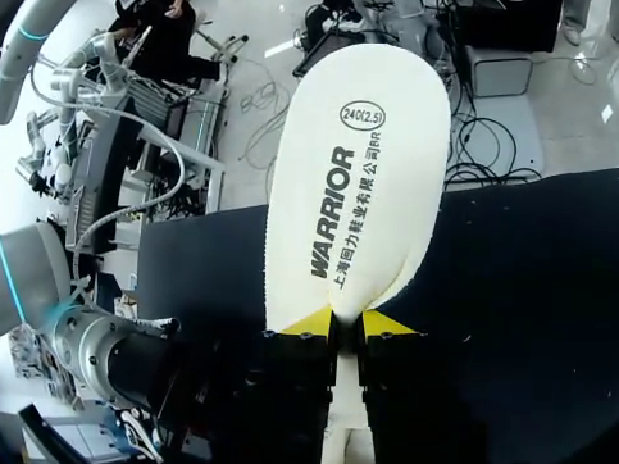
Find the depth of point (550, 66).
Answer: 25.3 inches
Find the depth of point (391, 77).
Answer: 3.5 inches
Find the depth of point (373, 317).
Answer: 3.9 inches
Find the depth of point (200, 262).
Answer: 15.5 inches
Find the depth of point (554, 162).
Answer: 25.2 inches
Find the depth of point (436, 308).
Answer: 8.6 inches
